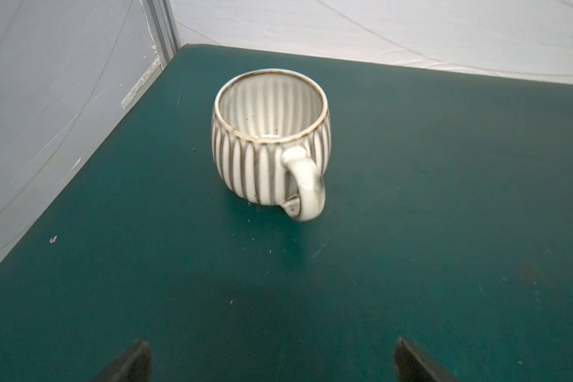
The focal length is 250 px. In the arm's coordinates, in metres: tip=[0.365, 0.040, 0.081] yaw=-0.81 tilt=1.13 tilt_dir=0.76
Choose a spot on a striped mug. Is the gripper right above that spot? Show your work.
Striped mug: pixel (269, 142)
Going straight down, the gripper lands at: (274, 381)
Offset right in the picture ≈ -0.003 m
Offset up in the picture ≈ 0.119 m
Picture right, in the arm's axes = (cos(yaw), sin(yaw)) = (cos(-0.81), sin(-0.81)) = (0.689, -0.724)
Picture up, in the arm's axes = (-sin(yaw), cos(yaw)) = (0.724, 0.689)
Move = offset right × picture right + offset up × picture up = -0.003 × (0.689, -0.724) + 0.119 × (0.724, 0.689) = (0.084, 0.084) m
Target = tip + move = (0.365, 0.040) + (0.084, 0.084) = (0.449, 0.124) m
Distance to move = √(0.084² + 0.084²) = 0.119 m
Lined up (within 0.02 m)? 0.119 ≥ 0.02, so no
